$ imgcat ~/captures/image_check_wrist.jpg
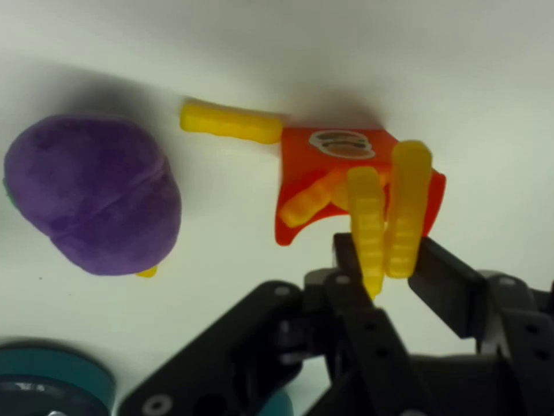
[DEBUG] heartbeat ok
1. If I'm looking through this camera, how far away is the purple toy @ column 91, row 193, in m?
0.185
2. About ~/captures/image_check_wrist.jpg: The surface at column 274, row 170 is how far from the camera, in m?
0.253
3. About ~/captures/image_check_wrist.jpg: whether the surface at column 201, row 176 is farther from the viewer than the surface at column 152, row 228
yes
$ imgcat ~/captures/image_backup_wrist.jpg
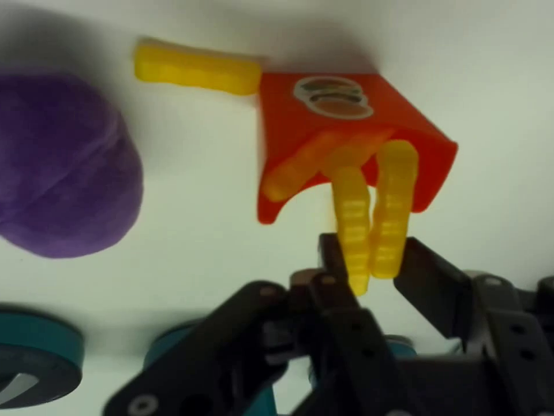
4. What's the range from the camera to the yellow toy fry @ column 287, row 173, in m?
0.167
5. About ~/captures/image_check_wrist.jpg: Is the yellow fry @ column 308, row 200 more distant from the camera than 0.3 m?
no
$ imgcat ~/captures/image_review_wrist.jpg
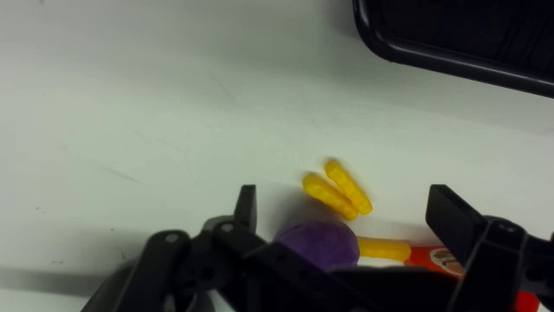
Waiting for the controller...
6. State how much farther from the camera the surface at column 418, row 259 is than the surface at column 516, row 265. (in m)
0.187
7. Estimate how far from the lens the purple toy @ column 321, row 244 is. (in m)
0.229
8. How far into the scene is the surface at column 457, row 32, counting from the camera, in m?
0.216
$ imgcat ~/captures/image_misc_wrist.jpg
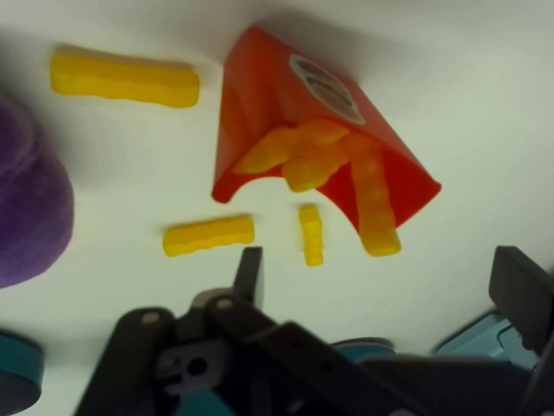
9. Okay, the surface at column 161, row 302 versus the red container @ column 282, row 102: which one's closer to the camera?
red container @ column 282, row 102
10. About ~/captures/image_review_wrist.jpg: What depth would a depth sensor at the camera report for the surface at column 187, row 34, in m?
0.215
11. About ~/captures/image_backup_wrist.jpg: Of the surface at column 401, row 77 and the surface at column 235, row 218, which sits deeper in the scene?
surface at column 235, row 218
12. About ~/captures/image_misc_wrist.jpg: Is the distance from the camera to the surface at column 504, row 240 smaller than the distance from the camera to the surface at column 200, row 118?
no
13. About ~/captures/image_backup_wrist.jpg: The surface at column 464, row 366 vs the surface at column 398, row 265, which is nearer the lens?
surface at column 464, row 366
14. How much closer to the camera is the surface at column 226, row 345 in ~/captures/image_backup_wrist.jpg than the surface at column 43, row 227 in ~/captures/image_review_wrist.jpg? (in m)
0.171
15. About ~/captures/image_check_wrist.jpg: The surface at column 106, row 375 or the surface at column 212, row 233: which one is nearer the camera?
surface at column 212, row 233
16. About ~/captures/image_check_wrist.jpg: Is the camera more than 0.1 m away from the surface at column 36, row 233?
yes
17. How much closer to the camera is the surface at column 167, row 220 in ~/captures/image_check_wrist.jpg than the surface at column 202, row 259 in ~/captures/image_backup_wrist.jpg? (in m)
0.088
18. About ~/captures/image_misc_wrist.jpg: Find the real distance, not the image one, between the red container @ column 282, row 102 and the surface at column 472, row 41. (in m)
0.111
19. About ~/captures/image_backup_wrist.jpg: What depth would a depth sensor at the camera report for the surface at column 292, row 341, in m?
0.121
